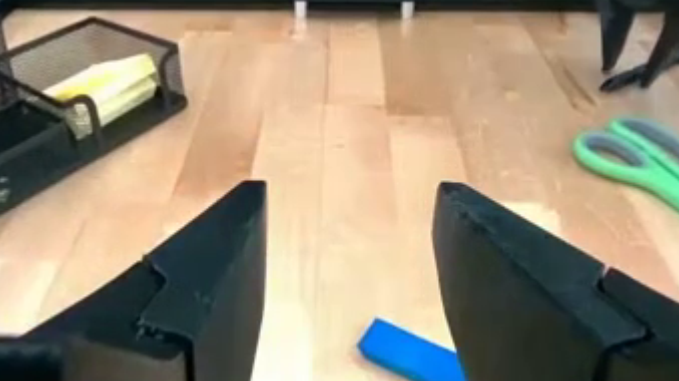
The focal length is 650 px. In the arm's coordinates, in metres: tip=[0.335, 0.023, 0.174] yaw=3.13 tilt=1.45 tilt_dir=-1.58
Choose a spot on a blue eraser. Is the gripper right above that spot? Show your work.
Blue eraser: pixel (397, 351)
Where the gripper would land: below the picture
Gap right in the picture: about 0.038 m
Gap up in the picture: about 0.125 m
Picture right, in the arm's axes = (cos(yaw), sin(yaw)) = (cos(3.13), sin(3.13)) = (-1.000, 0.012)
Picture up, in the arm's axes = (-sin(yaw), cos(yaw)) = (-0.012, -1.000)
Move = gap right * picture right + gap up * picture up = 0.038 * (-1.000, 0.012) + 0.125 * (-0.012, -1.000) = (-0.040, -0.125) m
New position = tip + move = (0.335, 0.023) + (-0.040, -0.125) = (0.295, -0.102) m
Distance to move = sqrt((-0.040)^2 + (-0.125)^2) = 0.131 m
Lined up (within 0.02 m)? 0.131 >= 0.02, so no
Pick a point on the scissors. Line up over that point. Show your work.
Scissors: pixel (633, 153)
Where the gripper would land: below the picture
Gap right in the picture: about 0.211 m
Gap up in the picture: about 0.271 m
Picture right, in the arm's axes = (cos(yaw), sin(yaw)) = (cos(3.13), sin(3.13)) = (-1.000, 0.012)
Picture up, in the arm's axes = (-sin(yaw), cos(yaw)) = (-0.012, -1.000)
Move = gap right * picture right + gap up * picture up = 0.211 * (-1.000, 0.012) + 0.271 * (-0.012, -1.000) = (-0.214, -0.268) m
New position = tip + move = (0.335, 0.023) + (-0.214, -0.268) = (0.121, -0.245) m
Distance to move = sqrt((-0.214)^2 + (-0.268)^2) = 0.343 m
Already lined up (within 0.02 m)? 0.343 >= 0.02, so no
